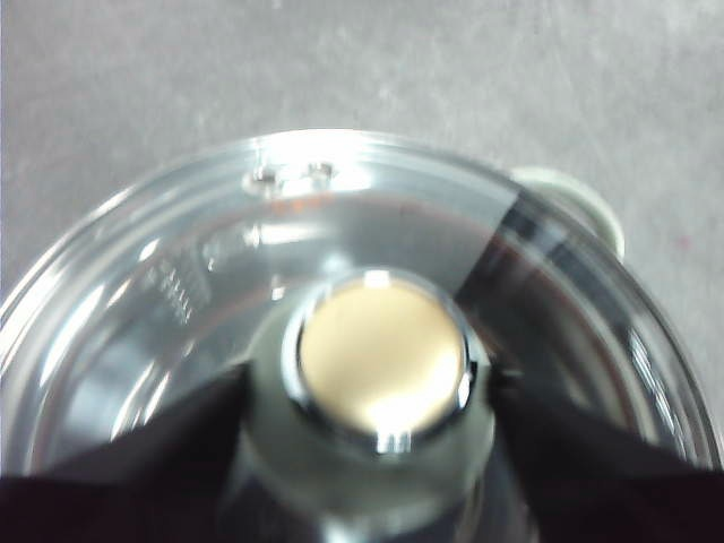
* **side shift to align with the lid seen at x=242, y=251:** 5.6 centimeters left
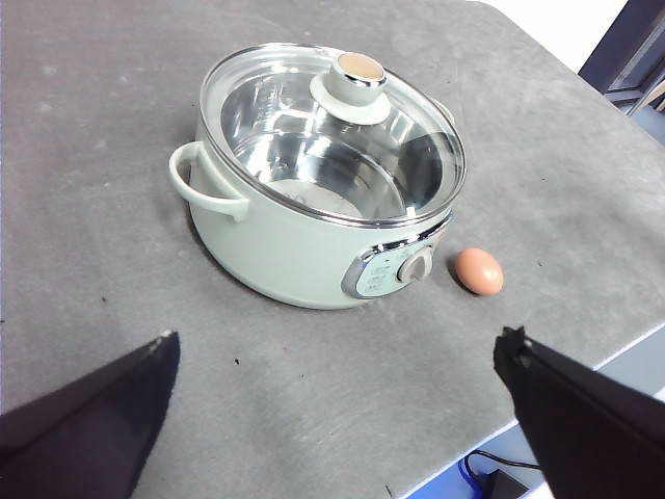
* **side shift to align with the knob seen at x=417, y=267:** 6.6 centimeters right
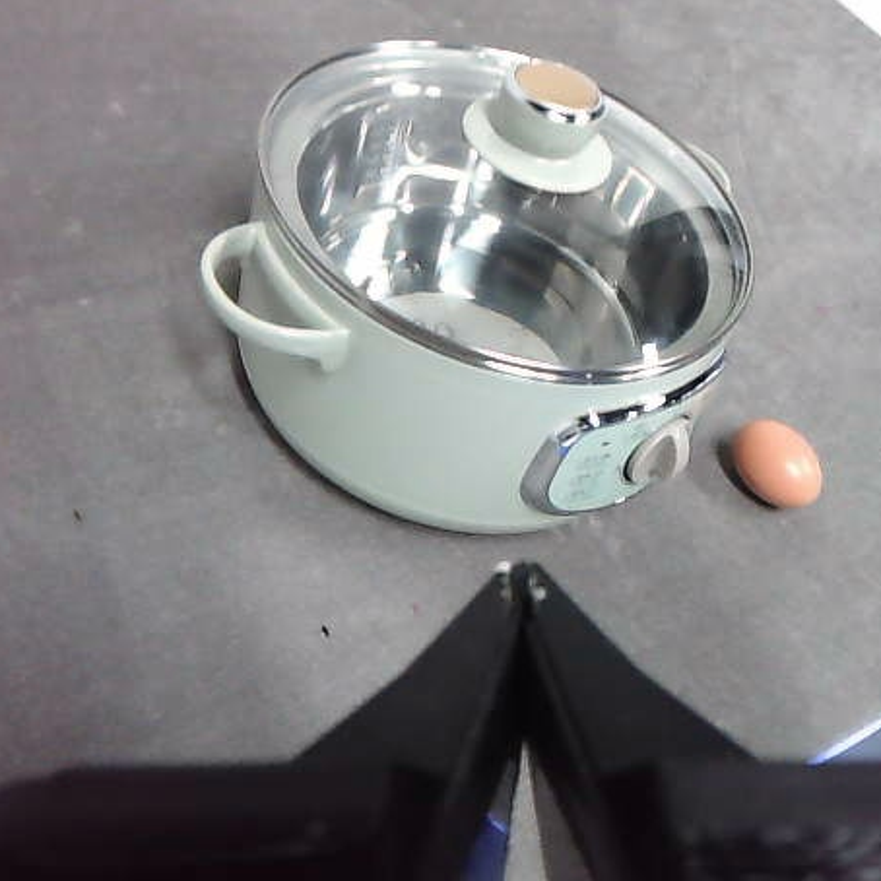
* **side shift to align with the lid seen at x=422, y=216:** 5.7 centimeters left
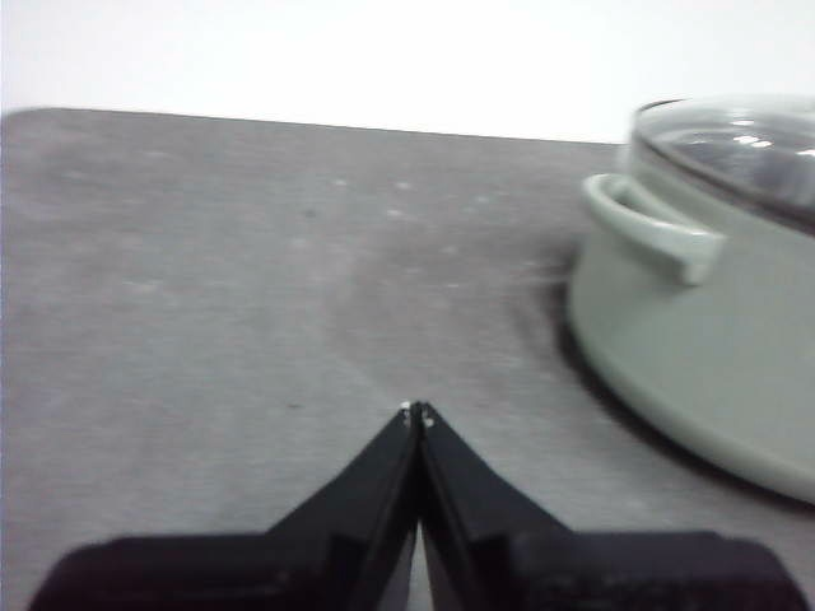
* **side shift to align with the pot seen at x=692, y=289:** 12.2 centimeters right
